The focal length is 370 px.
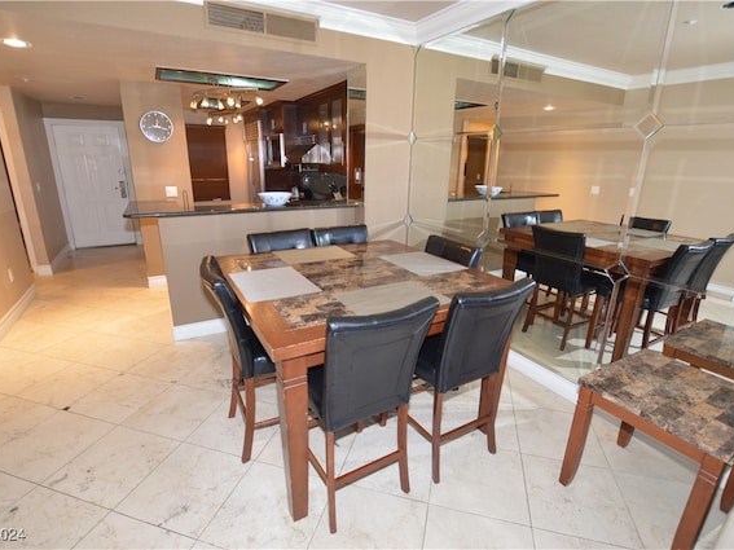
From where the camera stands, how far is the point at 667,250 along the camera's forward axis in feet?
6.66

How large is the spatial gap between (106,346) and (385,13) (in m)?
3.57

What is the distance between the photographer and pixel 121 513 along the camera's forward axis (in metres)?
1.64

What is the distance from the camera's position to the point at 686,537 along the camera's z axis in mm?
1384

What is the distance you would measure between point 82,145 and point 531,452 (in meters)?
7.30

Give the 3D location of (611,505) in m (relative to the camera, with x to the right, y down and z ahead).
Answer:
(1.12, 1.05, 1.71)

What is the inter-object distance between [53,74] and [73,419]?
11.1ft

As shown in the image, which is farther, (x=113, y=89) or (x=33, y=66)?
(x=113, y=89)

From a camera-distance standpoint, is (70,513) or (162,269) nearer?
(70,513)

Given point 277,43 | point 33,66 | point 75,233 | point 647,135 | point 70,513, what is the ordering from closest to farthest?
point 70,513, point 647,135, point 277,43, point 33,66, point 75,233

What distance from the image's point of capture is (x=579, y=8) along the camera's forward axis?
243 centimetres

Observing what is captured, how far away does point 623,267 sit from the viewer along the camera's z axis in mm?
2247

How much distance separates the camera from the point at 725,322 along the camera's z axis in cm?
188

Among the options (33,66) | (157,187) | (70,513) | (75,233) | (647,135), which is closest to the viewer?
(70,513)

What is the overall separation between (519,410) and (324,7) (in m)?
3.23

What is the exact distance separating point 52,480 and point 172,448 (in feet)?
1.70

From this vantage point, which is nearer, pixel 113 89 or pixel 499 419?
pixel 499 419

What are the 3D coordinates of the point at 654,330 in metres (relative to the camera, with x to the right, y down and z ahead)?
(1.88, 0.36, 2.45)

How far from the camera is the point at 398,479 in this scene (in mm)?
1843

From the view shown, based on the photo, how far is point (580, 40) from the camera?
262 centimetres

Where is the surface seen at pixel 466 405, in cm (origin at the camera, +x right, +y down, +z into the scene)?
(64, 84, 240)

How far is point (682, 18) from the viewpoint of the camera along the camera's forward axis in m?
1.86

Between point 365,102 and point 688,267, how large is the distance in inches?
106
